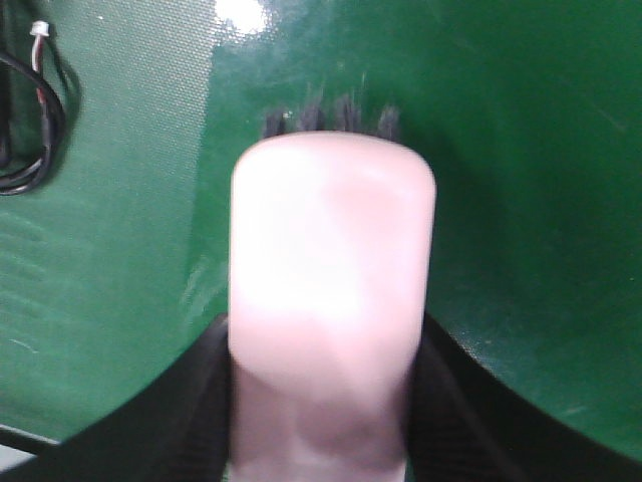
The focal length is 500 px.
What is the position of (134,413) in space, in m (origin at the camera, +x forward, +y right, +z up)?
(0.074, -0.028, -0.028)

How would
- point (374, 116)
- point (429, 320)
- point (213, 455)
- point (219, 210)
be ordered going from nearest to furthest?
point (213, 455)
point (429, 320)
point (374, 116)
point (219, 210)

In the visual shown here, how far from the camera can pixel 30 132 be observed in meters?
0.189

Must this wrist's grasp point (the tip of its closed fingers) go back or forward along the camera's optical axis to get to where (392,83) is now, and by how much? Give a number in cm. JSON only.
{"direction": "forward", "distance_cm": 4.6}

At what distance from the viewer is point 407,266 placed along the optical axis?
9.8 centimetres

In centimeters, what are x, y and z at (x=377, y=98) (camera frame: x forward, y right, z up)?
(16.9, 1.9, 4.3)

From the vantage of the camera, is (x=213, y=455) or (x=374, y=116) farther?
(x=374, y=116)

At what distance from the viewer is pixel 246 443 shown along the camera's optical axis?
10.5cm

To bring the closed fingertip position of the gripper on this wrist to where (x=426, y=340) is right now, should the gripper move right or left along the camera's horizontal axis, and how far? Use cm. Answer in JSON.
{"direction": "right", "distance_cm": 2.1}

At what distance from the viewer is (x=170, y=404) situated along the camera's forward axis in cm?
7.7

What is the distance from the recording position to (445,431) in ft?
0.274

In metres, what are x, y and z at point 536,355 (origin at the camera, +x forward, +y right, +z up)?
(0.199, 0.085, -0.052)

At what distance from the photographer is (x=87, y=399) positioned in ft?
0.787

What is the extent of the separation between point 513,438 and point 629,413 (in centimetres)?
17.4

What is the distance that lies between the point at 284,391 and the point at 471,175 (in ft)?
0.354

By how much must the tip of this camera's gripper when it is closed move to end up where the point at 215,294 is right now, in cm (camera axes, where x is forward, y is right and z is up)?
(8.8, -4.5, 0.1)

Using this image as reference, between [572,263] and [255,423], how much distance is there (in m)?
0.134

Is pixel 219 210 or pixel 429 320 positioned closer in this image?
pixel 429 320

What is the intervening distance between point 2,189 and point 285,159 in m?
0.153

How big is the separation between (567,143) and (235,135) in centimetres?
11.4

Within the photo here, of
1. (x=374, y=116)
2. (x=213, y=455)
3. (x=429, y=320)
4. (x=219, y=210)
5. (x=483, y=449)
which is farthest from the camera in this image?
(x=219, y=210)

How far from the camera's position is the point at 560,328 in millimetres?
193

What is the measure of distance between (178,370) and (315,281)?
0.029m

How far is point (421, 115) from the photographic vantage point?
0.169 meters

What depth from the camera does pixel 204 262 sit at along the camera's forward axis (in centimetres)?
20.3

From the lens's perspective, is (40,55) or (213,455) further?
(40,55)

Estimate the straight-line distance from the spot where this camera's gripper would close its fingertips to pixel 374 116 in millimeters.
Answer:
86
